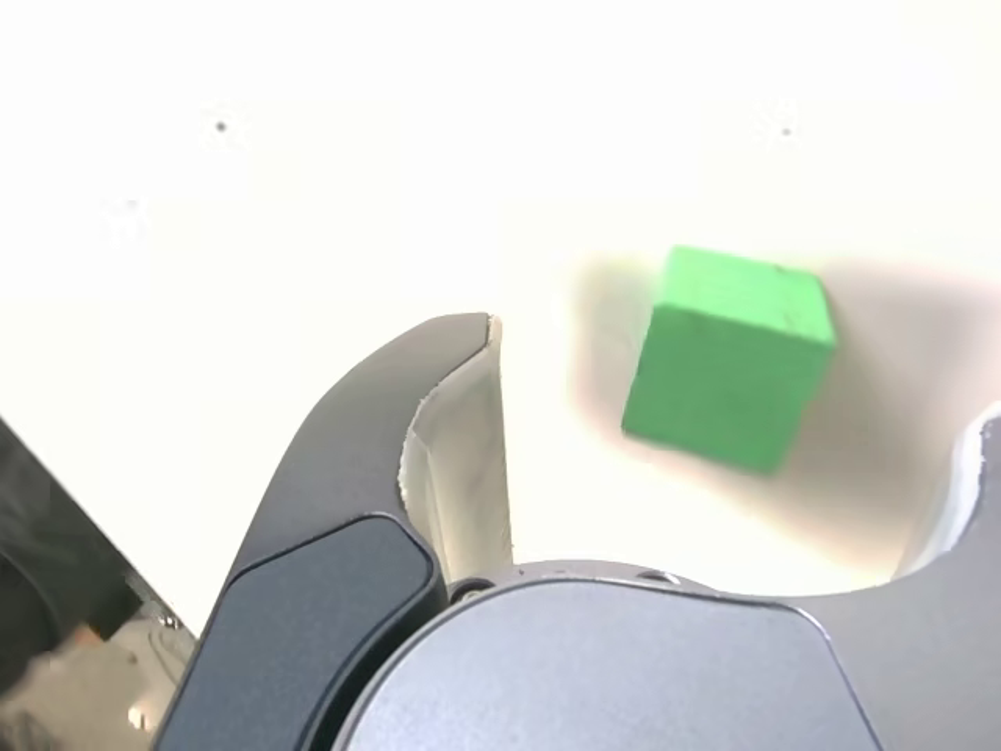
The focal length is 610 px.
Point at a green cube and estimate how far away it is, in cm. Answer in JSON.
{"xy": [739, 348], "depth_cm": 14.0}
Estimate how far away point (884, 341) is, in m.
0.165
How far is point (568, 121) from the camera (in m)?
0.164
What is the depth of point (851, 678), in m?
0.051
